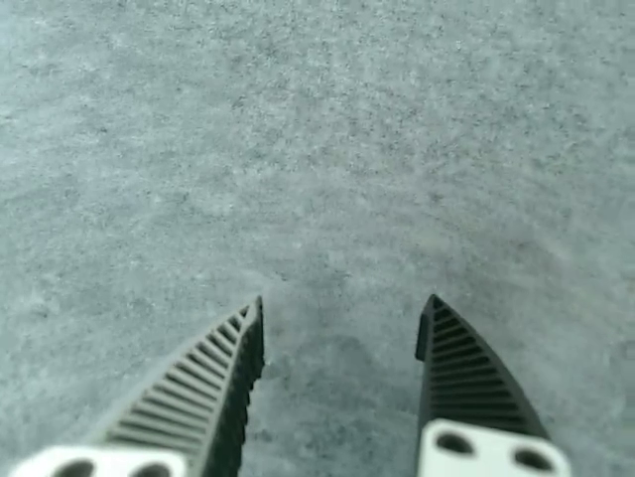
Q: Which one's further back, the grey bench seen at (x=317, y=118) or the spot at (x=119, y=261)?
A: grey bench seen at (x=317, y=118)
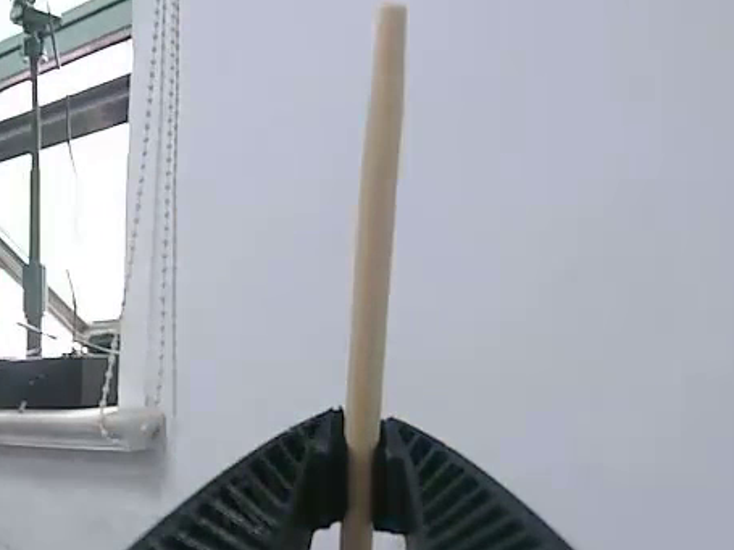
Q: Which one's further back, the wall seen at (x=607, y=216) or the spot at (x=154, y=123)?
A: spot at (x=154, y=123)
